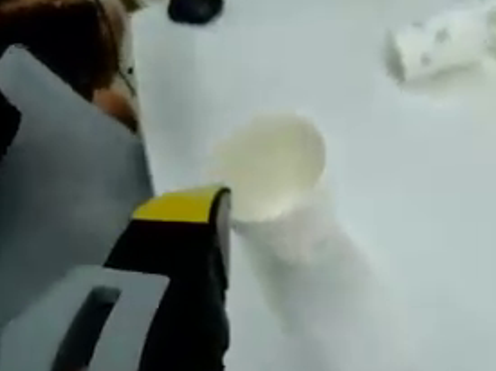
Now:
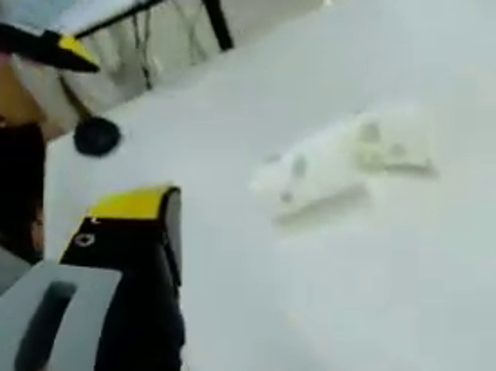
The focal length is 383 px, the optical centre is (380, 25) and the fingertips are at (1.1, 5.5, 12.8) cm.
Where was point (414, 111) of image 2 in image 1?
out of view
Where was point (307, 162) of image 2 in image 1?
[448, 32]
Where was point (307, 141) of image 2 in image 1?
[442, 16]
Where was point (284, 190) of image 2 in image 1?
[425, 52]
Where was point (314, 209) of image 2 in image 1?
[440, 76]
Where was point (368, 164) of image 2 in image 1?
[488, 46]
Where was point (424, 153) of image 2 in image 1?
out of view
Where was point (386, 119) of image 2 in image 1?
out of view
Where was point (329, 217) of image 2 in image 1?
[448, 86]
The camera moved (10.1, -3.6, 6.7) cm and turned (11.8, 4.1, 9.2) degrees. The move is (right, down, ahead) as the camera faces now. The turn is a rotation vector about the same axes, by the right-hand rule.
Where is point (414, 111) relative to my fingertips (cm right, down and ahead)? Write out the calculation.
Match in image 1: out of view, so can't triangulate
Depth by eye ≈ 31.7 cm
Right of the camera ≈ 2.9 cm
Down from the camera ≈ 7.3 cm
Offset = (right, down, depth) - fingertips = (2.9, 7.3, 31.7) - (1.1, 5.5, 12.8) = (1.8, 1.8, 18.9) cm
If I closed now, would that point be between the fingertips? no
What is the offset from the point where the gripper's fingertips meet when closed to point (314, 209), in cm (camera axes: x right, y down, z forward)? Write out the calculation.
Match in image 1: (440, 76)
Lens distortion: large, but it mostly cancels out here
With the camera's turn undone = (440, 76) rotated by (-11.8, -4.1, -9.2) degrees = (429, 150)
Disparity in x = 429 - 314 = 115 px
Pixels from centre = 429 - 380 = 49 px
Depth = (focal length · move right - pixels from centre · move ahead) / disparity = (383 · 10.1 - 49 · 6.7) / 115 = (3868.3 - 328.3) / 115 = 3540 / 115 = 30.8 cm
Right of the camera ≈ -5.8 cm
Down from the camera ≈ 16.4 cm
Offset = (right, down, depth) - fingertips = (-5.8, 16.4, 30.8) - (1.1, 5.5, 12.8) = (-6.9, 10.9, 18.0) cm
If I closed now, would that point be between the fingertips? no
